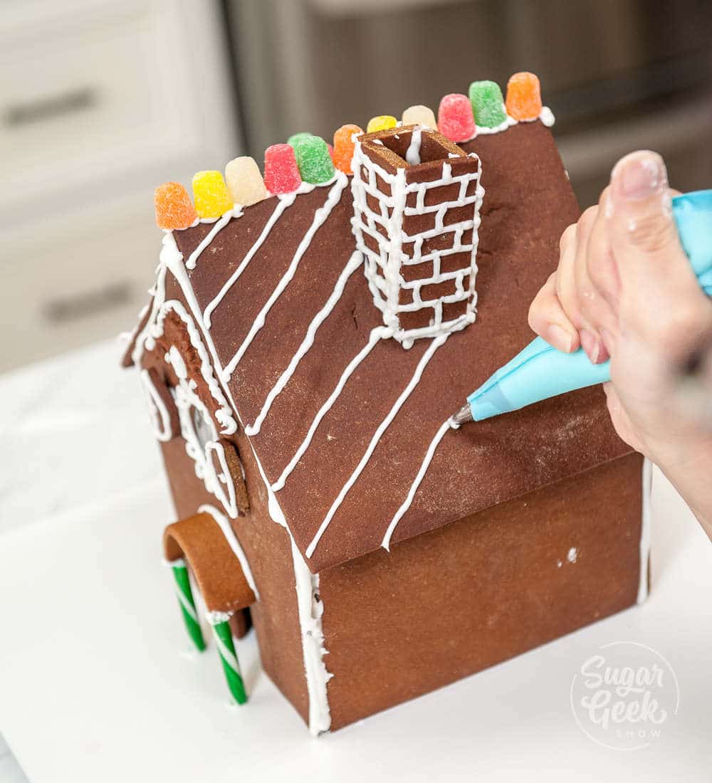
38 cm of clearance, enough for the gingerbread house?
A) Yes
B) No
A
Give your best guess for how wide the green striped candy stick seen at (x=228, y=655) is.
0.7 cm
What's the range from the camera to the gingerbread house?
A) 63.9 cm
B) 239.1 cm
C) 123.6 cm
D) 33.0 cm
A
